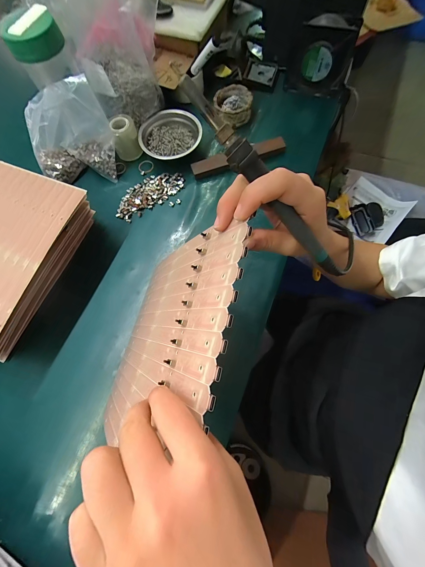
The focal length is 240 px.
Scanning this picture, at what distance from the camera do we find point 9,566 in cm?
30.3

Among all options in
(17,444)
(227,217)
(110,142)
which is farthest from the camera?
(110,142)

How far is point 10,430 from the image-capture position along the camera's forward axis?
1.244ft

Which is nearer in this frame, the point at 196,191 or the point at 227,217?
the point at 227,217

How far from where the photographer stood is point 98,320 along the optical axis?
1.394ft

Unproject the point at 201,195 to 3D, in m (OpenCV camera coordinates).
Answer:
(-0.023, -0.180, 0.488)

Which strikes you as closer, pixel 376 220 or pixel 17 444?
pixel 17 444

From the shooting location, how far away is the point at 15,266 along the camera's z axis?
340 mm

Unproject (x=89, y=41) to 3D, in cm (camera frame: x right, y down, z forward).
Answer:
(-22.6, -44.2, 43.8)

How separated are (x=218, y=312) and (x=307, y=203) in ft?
0.354

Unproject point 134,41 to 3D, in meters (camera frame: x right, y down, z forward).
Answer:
(-0.141, -0.436, 0.432)

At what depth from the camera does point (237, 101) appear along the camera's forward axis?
1.742 ft

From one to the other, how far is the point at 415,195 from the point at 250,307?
0.859 metres

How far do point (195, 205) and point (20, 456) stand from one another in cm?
50.3

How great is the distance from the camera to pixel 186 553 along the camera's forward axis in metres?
0.097

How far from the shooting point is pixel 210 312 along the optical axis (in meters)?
0.178

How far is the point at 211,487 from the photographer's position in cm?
10.9

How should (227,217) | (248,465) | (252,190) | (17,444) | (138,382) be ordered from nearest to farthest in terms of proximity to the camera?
(252,190) < (227,217) < (138,382) < (17,444) < (248,465)

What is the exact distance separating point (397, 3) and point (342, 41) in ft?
0.940

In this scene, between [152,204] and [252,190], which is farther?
[152,204]

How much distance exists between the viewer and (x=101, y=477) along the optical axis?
0.379 feet

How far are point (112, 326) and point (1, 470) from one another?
25.3 centimetres

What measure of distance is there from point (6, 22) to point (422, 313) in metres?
0.669
